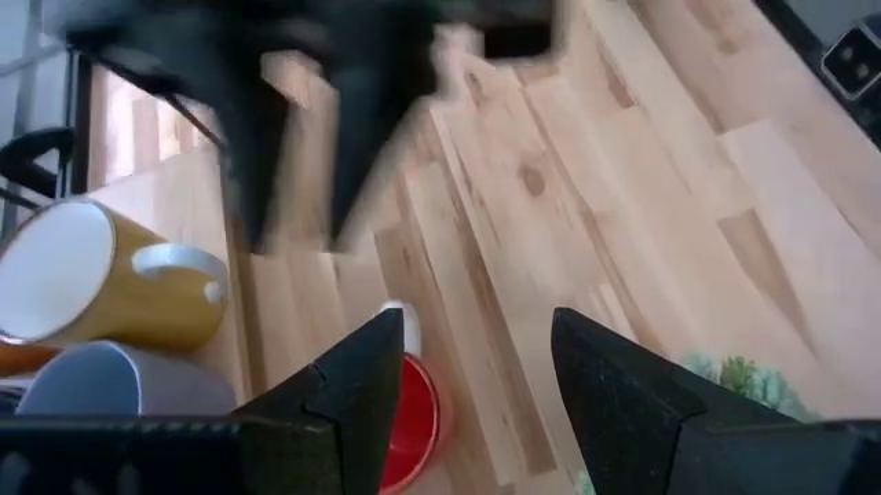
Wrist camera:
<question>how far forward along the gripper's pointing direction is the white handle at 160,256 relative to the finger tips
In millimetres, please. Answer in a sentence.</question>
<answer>The approach-axis offset between the TCP and the white handle at 160,256 is 154 millimetres.</answer>
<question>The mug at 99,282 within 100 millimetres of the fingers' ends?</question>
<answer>nope</answer>
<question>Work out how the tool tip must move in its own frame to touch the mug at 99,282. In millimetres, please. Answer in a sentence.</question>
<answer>The hand-frame displacement from the fingertips to the mug at 99,282 is 209 millimetres to the left, 48 millimetres down and 136 millimetres forward.</answer>
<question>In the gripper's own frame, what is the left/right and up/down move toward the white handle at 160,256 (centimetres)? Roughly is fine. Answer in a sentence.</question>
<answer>To center the white handle at 160,256 on the tool axis, the gripper moves 18 centimetres to the left and 4 centimetres down.</answer>
